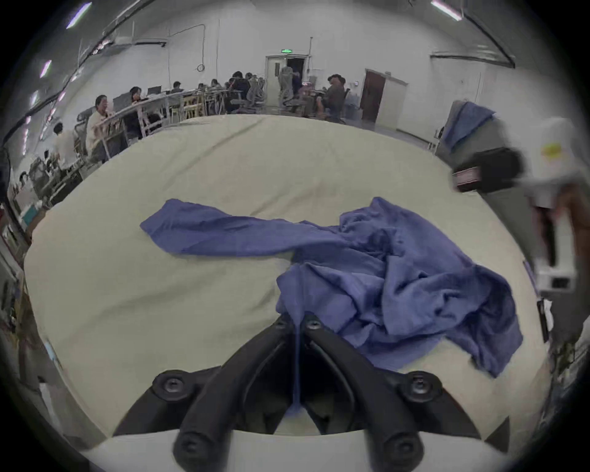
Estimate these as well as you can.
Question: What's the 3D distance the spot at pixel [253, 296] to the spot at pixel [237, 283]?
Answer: ~2.4cm

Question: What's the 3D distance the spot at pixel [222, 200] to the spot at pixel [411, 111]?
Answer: ~797.8cm

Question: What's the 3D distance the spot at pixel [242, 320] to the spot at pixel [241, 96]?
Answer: ~489.4cm

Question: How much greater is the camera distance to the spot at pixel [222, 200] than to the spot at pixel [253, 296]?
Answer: ~10.8cm

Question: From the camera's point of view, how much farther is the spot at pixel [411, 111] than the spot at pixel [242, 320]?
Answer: ~450.6cm

